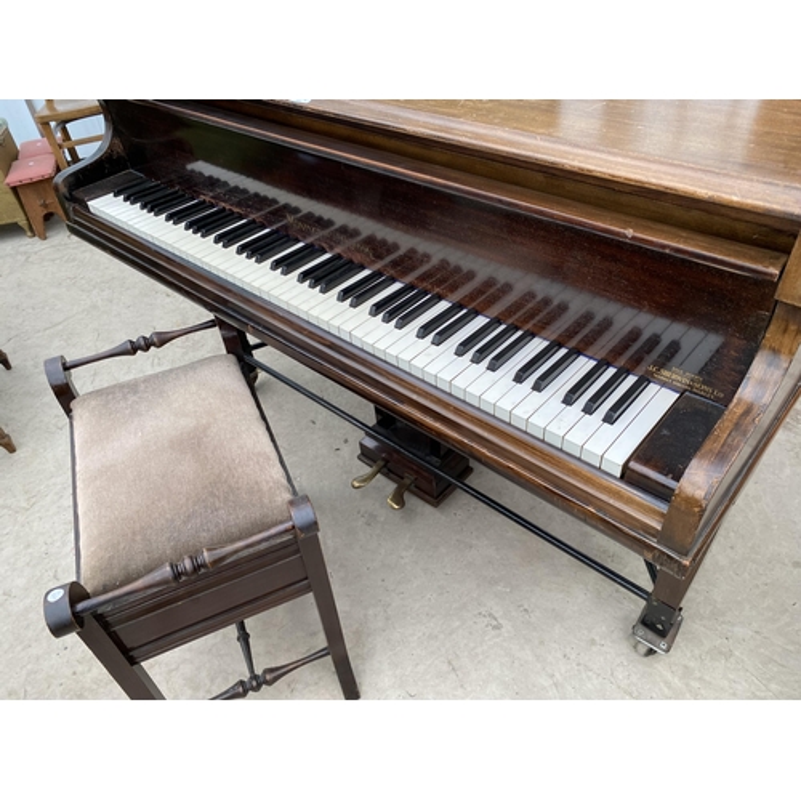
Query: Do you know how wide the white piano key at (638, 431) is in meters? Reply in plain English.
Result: To grasp the white piano key at (638, 431), the gripper must open about 0.022 m.
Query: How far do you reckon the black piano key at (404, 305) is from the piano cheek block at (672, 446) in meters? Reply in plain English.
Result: The estimated distance from the piano cheek block at (672, 446) to the black piano key at (404, 305) is 0.418 m.
